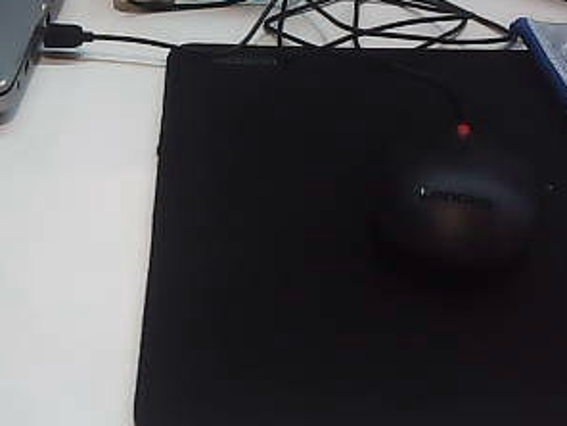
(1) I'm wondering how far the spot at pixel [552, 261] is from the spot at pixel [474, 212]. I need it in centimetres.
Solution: 4.4 centimetres.
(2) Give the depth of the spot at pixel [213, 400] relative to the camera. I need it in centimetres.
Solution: 27.5 centimetres.
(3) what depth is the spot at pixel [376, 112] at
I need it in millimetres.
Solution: 442 millimetres.
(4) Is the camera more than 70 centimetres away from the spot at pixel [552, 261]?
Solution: No.
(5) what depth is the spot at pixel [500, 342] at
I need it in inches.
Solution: 12.1 inches.
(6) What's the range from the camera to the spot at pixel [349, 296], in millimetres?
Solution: 321 millimetres.
